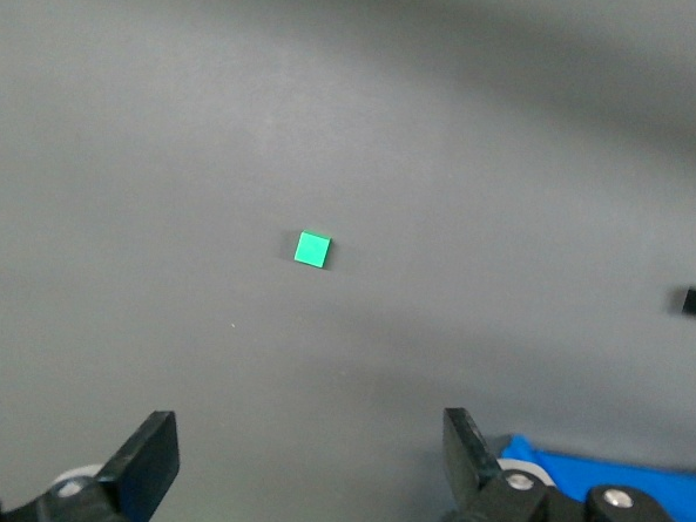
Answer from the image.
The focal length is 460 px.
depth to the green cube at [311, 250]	57.1 cm
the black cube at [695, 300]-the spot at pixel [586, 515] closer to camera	the spot at pixel [586, 515]
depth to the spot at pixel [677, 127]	55.9 cm
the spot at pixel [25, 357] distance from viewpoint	61.0 cm
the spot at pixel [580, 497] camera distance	50.1 cm
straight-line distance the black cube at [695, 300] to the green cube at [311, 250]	49.8 cm
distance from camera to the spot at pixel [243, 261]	58.8 cm
